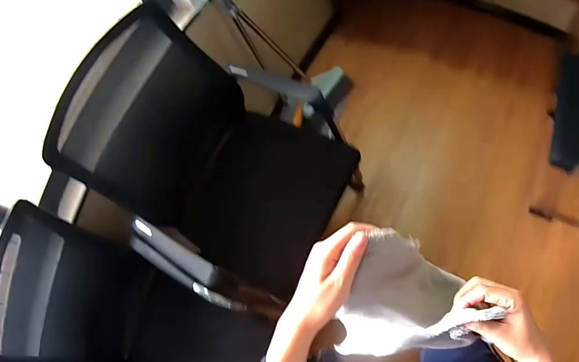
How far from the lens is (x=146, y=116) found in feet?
3.313

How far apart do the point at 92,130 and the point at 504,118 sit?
1563mm

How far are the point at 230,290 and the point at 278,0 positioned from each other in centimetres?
107.8

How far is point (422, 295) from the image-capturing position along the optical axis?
0.372 metres

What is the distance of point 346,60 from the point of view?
1677 mm

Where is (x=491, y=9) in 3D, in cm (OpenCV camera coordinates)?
(97.2, -93.7, 151.5)

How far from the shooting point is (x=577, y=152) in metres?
0.817

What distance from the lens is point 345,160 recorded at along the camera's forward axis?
1050mm

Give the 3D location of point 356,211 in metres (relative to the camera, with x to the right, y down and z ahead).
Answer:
(0.264, 0.121, 1.402)

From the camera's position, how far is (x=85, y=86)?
87.0 centimetres

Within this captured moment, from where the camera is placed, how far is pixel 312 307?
0.334 m

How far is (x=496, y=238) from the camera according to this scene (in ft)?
3.911

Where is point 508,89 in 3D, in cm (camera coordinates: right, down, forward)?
(94.8, -44.0, 136.5)

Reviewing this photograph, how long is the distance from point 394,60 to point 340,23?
379 mm

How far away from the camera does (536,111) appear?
4.270 ft
